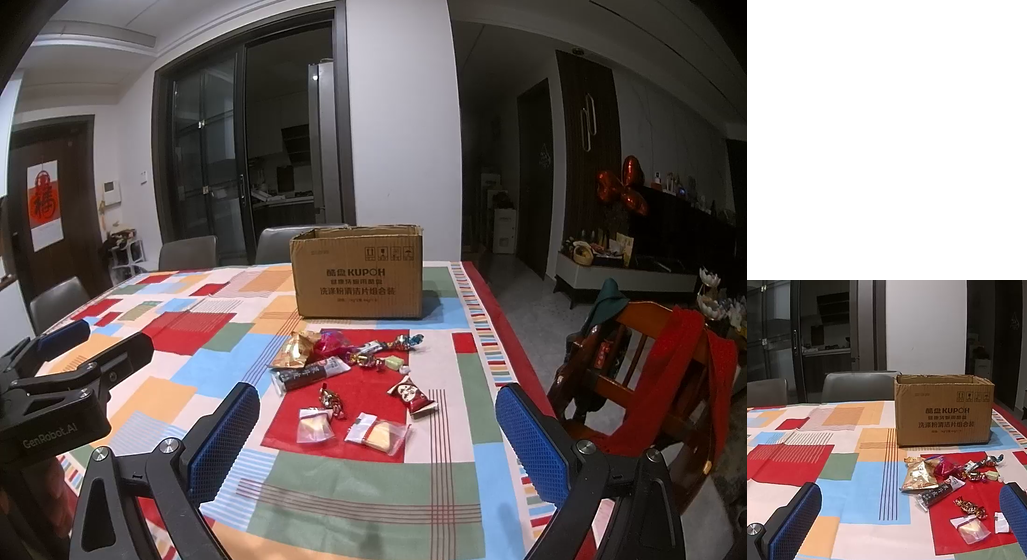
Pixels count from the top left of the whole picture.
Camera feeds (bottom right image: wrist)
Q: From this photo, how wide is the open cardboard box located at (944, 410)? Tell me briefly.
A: Somewhere near 23.1 centimeters.
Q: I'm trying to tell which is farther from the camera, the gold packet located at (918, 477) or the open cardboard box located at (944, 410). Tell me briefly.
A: The open cardboard box is farther.
